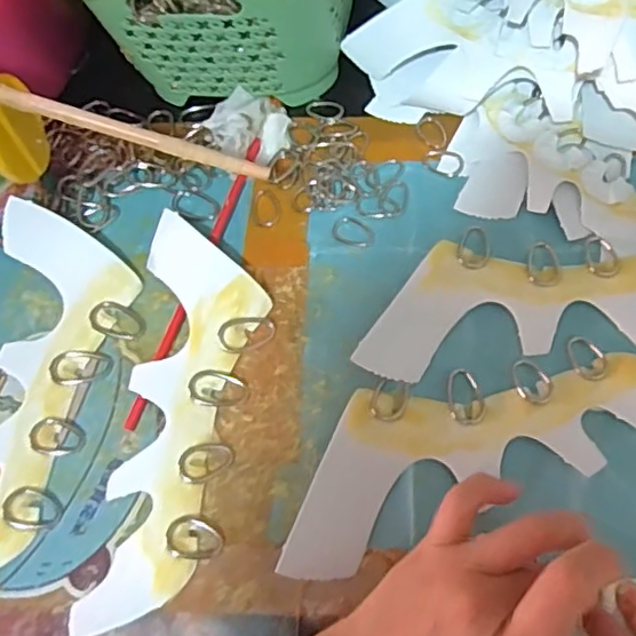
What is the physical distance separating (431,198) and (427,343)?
0.344ft

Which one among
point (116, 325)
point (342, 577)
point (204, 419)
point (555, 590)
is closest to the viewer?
point (555, 590)

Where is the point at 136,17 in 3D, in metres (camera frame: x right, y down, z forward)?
(-0.113, -0.189, 0.407)

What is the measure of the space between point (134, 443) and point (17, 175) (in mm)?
177

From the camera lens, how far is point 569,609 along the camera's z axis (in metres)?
0.246

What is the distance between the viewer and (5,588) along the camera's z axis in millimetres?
382

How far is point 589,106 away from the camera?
40.8 centimetres

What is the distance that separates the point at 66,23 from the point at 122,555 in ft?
1.246

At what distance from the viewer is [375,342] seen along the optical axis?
15.11 inches

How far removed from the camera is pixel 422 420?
14.68 inches

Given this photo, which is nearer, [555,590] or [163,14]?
[555,590]

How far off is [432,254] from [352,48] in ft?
0.584

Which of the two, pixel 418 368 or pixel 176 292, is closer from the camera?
pixel 418 368

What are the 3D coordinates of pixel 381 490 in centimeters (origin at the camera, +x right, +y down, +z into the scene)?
(3.5, 9.0, 36.0)

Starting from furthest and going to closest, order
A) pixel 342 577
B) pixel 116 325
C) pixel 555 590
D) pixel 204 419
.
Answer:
1. pixel 116 325
2. pixel 204 419
3. pixel 342 577
4. pixel 555 590

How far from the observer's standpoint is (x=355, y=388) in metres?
0.386

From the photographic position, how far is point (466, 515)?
28.7 centimetres

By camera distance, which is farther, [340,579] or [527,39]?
[527,39]

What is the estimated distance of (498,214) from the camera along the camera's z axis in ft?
1.356

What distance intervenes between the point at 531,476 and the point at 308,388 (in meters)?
0.134

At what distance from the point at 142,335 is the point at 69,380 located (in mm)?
47

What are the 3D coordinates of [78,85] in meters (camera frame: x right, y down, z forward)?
(-0.189, -0.186, 0.528)

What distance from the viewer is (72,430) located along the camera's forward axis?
0.410m
